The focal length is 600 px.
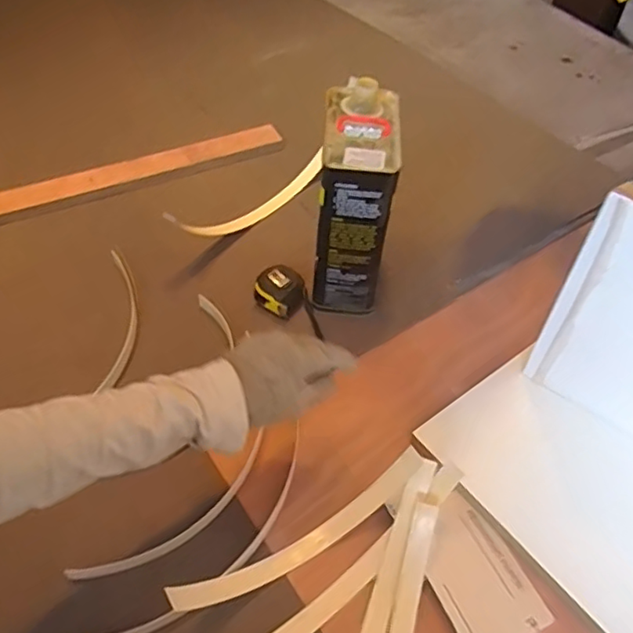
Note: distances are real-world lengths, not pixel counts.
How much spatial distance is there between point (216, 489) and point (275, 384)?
18.0 centimetres

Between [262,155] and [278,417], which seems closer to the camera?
[278,417]

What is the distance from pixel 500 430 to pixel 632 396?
0.557ft

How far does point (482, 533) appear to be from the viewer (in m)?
0.645

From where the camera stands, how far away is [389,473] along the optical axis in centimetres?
62.7

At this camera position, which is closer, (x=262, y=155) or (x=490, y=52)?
(x=262, y=155)

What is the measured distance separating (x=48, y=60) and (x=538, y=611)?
55.30 inches

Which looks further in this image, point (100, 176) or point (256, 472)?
point (100, 176)

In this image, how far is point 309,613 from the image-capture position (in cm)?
58.7

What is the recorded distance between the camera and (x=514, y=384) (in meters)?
0.745

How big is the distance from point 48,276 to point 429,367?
1.692 ft

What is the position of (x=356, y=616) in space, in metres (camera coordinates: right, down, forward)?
(0.039, 0.293, 0.586)

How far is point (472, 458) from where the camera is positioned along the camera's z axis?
68.6 cm

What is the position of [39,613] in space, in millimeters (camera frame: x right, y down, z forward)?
(-266, 286, 577)

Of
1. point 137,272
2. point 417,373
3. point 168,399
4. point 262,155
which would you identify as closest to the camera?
point 168,399

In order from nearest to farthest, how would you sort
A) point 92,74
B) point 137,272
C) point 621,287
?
point 621,287, point 137,272, point 92,74

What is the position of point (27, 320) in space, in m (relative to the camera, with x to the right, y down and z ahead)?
(-0.375, 0.005, 0.777)

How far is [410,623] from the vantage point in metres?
0.580

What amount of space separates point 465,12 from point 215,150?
86.2cm

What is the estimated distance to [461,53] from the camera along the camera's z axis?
137.0 cm

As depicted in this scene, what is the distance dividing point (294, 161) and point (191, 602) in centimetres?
75.7

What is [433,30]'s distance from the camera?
1.429 metres

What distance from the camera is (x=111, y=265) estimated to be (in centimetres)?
80.6
